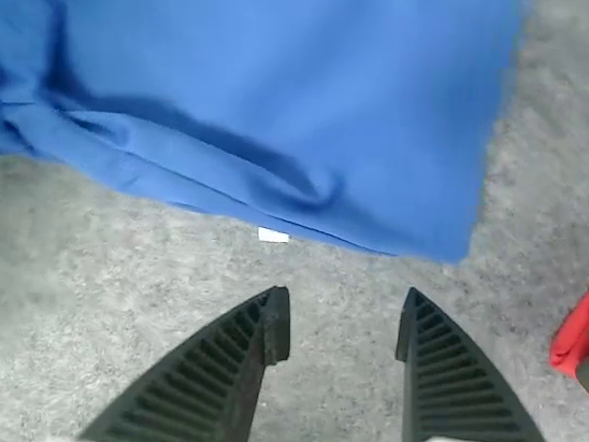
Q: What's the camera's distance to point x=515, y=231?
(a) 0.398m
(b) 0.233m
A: (b)
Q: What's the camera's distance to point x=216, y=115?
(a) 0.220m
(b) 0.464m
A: (a)
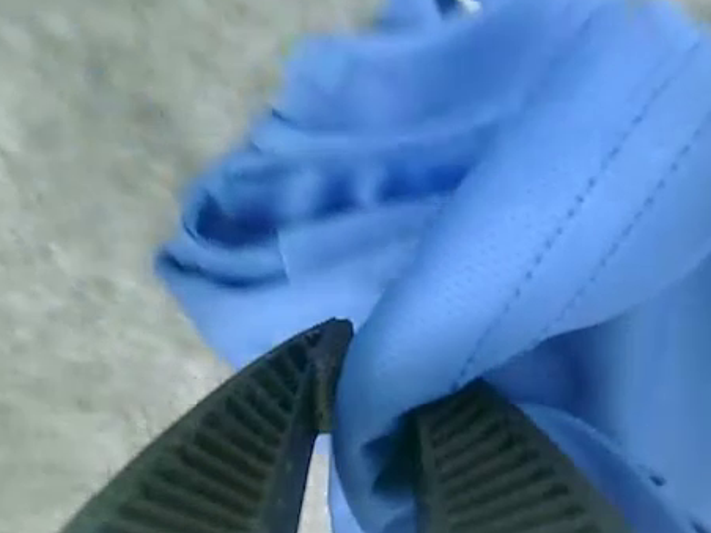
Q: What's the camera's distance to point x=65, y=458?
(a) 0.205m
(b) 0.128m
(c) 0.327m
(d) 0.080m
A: (a)
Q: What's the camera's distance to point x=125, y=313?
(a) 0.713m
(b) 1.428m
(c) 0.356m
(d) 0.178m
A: (d)
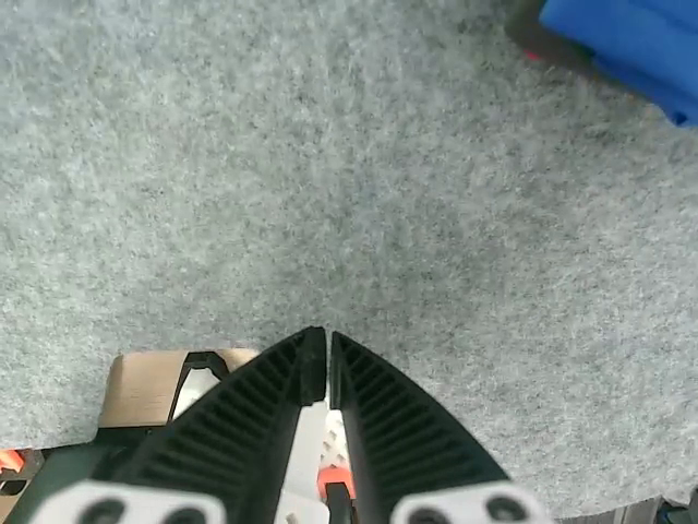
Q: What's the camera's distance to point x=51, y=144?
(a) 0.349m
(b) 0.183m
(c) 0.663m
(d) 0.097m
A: (b)
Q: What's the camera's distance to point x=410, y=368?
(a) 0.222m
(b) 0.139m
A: (a)
